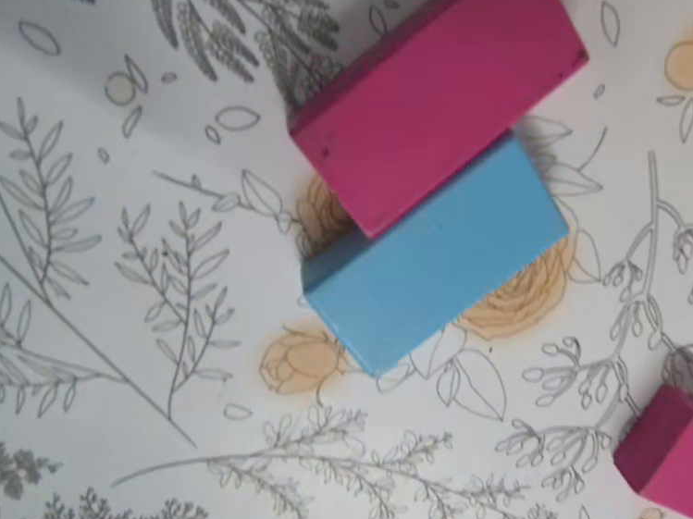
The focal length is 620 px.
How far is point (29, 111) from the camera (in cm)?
12.6
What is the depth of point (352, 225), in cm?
15.0
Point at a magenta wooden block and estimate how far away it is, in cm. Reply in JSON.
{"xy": [487, 47], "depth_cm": 12.8}
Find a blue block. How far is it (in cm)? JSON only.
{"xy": [394, 287], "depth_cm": 14.1}
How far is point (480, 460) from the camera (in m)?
0.180
